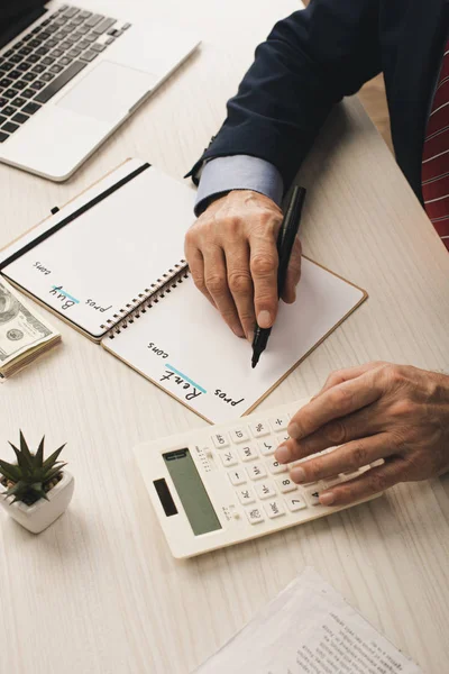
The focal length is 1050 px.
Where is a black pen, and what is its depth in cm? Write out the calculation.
Location: (283, 257)
Endpoints: (254, 365), (301, 188)
Span in the image = sqrt((301 - 254)^2 + (365 - 188)^2) = 183 px
Physical span: about 13.5 cm
Depth = focal length * physical span / span in the image = 1050 * 13.5 / 183 = 77.5 cm
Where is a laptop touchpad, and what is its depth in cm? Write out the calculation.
Location: (108, 91)
Endpoints: (57, 105), (155, 76)
Span in the image = sqrt((155 - 57)^2 + (105 - 76)^2) = 102 px
Physical span: about 9.0 cm
Depth = focal length * physical span / span in the image = 1050 * 9.0 / 102 = 92.6 cm
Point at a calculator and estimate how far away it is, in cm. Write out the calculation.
Location: (229, 483)
Endpoints: (148, 490), (368, 467)
Span in the image = sqrt((368 - 148)^2 + (490 - 467)^2) = 221 px
Physical span: about 14.1 cm
Depth = focal length * physical span / span in the image = 1050 * 14.1 / 221 = 67.0 cm
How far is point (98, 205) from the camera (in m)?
0.839
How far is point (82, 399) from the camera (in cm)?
72.1
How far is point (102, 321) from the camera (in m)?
0.758
